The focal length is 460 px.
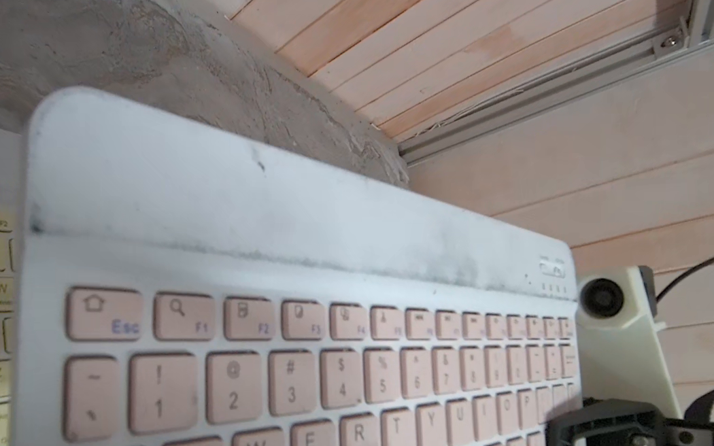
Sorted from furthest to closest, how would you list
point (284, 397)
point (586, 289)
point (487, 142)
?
1. point (487, 142)
2. point (586, 289)
3. point (284, 397)

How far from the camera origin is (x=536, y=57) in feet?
2.236

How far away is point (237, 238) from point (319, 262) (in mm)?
26

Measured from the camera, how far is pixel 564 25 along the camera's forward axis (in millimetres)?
636

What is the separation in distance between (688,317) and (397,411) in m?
0.654

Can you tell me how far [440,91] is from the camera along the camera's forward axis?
697 millimetres

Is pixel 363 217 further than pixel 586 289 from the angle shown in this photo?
No

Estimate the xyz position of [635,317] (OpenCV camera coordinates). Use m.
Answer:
(0.144, 0.049, 0.262)

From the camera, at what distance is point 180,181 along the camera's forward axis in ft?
0.300

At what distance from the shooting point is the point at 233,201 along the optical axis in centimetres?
10.0

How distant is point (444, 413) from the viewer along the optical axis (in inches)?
5.83

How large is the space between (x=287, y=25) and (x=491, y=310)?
1.315 ft

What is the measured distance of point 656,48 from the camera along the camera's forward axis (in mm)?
673

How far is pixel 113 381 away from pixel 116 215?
2.9cm

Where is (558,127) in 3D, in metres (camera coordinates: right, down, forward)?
(0.279, -0.120, 0.731)

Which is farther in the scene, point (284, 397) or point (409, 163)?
point (409, 163)

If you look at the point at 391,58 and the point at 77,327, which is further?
the point at 391,58

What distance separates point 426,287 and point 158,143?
9.5 cm

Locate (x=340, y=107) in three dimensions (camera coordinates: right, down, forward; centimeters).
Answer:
(-2.6, -13.4, 61.2)

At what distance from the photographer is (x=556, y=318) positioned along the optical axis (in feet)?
0.759

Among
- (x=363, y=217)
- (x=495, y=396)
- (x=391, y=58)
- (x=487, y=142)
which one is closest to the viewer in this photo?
(x=363, y=217)

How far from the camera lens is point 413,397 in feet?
0.449

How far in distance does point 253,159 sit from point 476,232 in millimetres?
107
